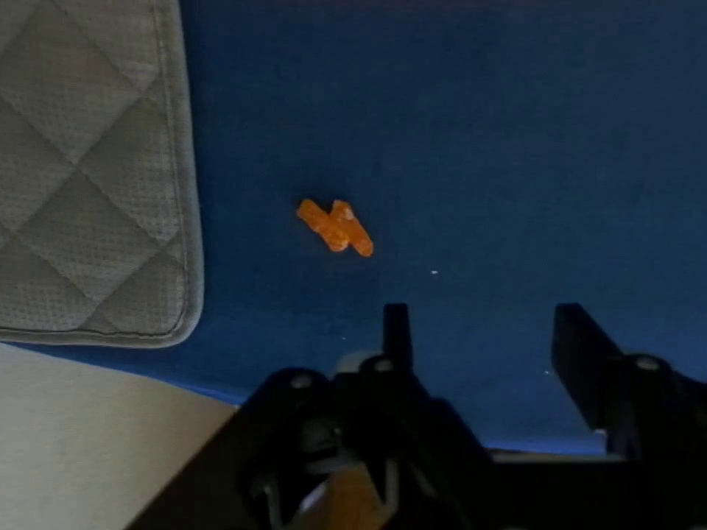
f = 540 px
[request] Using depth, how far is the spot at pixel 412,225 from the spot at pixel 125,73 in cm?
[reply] 14.8
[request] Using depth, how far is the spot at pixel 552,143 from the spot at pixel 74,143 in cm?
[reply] 22.3
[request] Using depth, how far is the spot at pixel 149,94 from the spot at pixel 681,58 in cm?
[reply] 23.6
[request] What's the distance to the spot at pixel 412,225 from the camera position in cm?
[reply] 27.1
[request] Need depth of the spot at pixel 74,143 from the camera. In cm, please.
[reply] 26.1
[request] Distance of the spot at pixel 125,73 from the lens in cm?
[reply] 24.8
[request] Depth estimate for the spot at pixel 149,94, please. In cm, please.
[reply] 24.9
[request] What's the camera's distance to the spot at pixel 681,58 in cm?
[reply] 22.9
